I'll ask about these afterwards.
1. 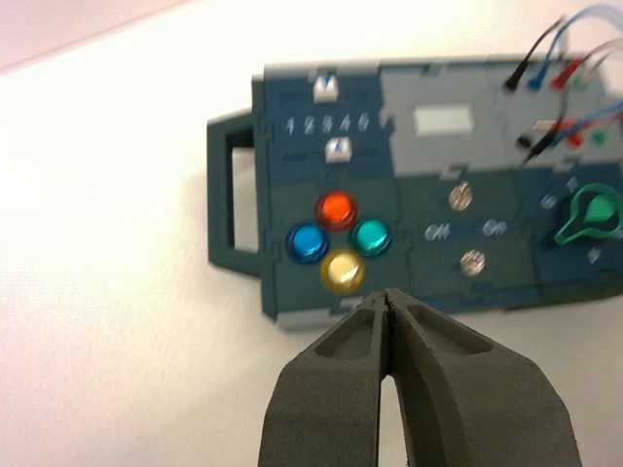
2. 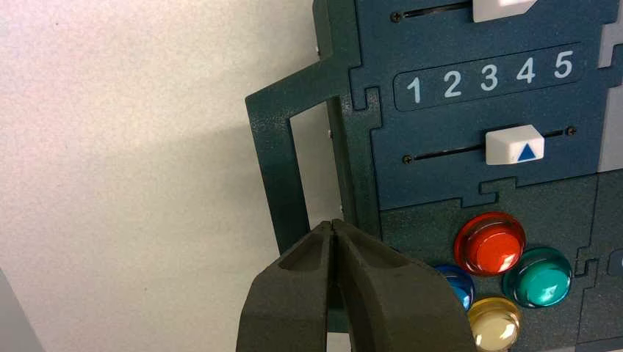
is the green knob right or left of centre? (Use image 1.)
Right.
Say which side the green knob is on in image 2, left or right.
Right.
